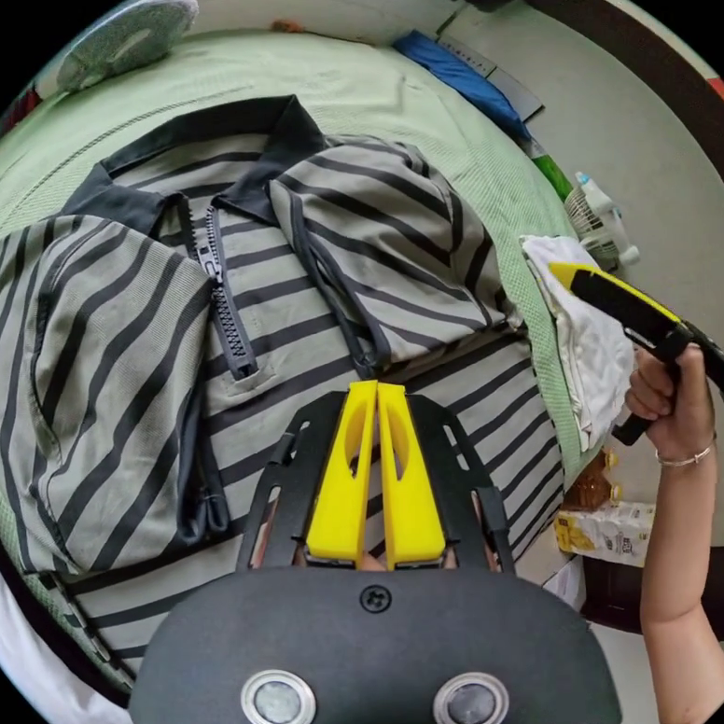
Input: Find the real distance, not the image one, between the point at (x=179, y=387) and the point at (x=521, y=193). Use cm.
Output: 72.7
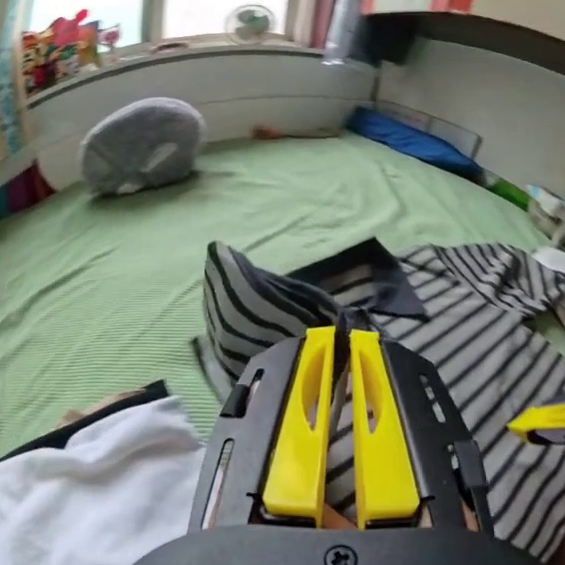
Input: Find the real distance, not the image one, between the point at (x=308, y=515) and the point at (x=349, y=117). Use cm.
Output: 197.9
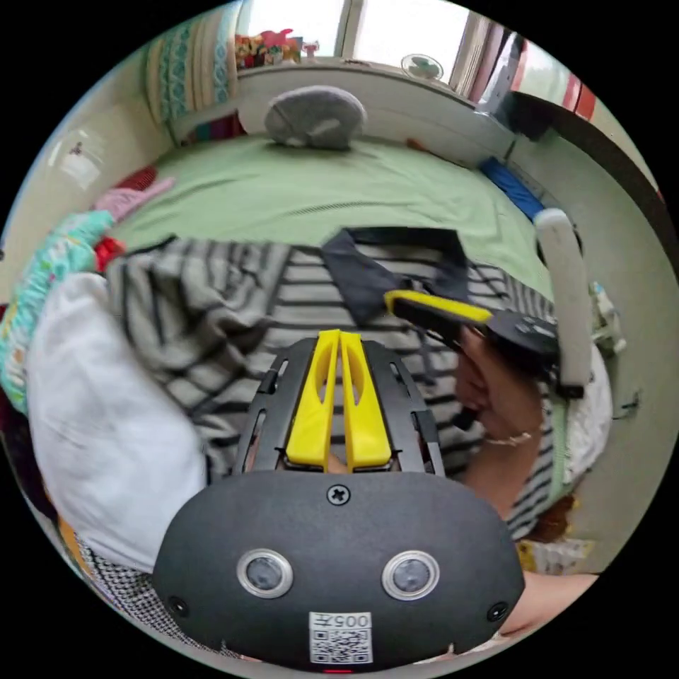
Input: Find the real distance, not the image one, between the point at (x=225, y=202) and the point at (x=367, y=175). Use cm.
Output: 46.7
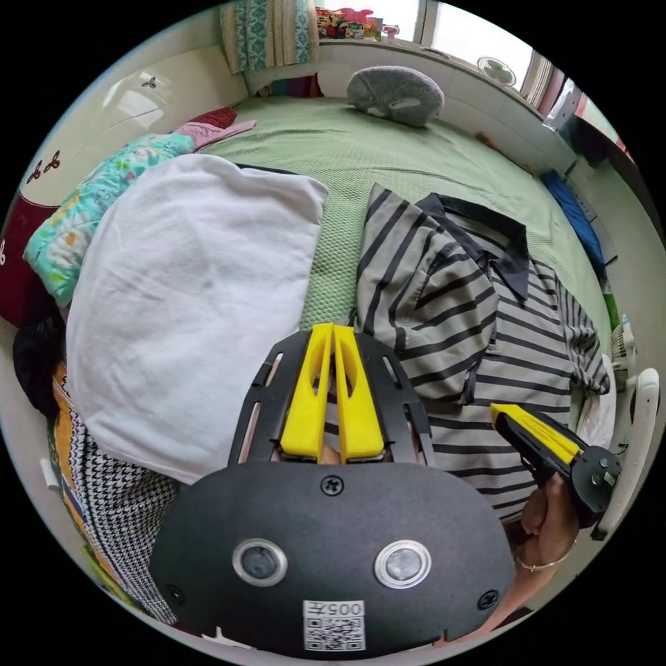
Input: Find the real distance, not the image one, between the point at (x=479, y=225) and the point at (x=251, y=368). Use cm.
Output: 48.6
